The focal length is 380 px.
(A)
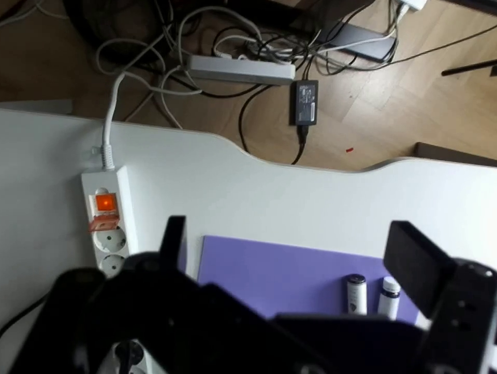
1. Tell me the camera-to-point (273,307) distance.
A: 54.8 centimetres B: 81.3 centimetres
A
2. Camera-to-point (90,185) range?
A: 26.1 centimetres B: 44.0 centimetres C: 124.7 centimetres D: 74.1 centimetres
B
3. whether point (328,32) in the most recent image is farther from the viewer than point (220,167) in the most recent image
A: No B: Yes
B
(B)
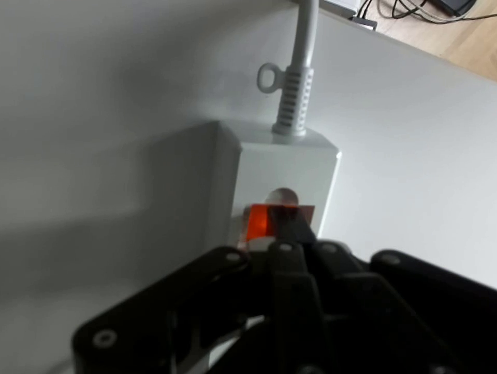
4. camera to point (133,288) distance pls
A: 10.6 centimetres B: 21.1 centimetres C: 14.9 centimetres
B
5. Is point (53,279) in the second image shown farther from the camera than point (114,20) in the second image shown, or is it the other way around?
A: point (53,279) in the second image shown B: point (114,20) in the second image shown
A
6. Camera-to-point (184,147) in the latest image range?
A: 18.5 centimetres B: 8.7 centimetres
A
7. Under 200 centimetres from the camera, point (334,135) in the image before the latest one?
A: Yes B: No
A
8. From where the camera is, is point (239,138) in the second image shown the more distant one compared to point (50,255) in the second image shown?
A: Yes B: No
B
